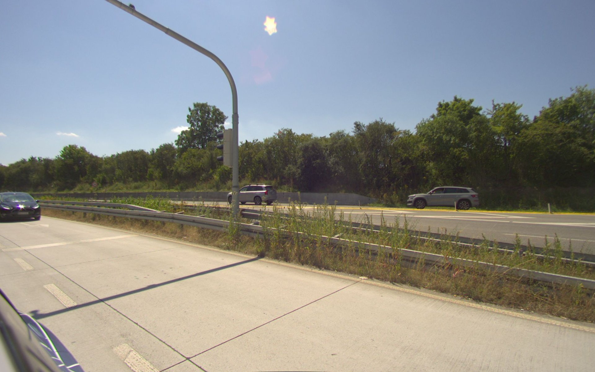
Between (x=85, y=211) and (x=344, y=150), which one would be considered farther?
(x=344, y=150)

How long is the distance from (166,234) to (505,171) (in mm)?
29034

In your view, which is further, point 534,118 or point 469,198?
point 534,118

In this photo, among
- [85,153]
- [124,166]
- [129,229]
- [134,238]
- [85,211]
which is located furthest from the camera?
[85,153]

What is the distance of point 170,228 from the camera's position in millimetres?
11292

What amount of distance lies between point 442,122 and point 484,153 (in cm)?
573

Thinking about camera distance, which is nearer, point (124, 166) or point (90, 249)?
point (90, 249)

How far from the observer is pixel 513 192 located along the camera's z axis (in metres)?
26.3

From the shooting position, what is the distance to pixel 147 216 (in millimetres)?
11945

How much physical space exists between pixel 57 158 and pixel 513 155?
7658 cm

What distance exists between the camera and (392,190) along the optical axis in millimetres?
28728

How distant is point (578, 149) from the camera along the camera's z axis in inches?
974

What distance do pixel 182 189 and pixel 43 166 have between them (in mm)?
47173

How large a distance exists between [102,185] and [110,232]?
163 ft

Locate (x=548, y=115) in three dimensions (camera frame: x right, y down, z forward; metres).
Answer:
(22.27, -5.93, 26.98)

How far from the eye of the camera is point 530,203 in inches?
976

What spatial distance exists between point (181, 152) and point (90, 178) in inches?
1025

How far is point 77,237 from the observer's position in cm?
1016

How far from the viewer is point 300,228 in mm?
7072

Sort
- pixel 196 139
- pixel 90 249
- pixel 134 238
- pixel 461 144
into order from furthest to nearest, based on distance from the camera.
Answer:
1. pixel 196 139
2. pixel 461 144
3. pixel 134 238
4. pixel 90 249

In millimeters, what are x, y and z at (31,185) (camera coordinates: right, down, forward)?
(-57499, 159, 67936)

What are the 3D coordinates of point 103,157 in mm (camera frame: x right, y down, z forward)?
(-36144, -5154, 58895)

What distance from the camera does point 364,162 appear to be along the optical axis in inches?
1055
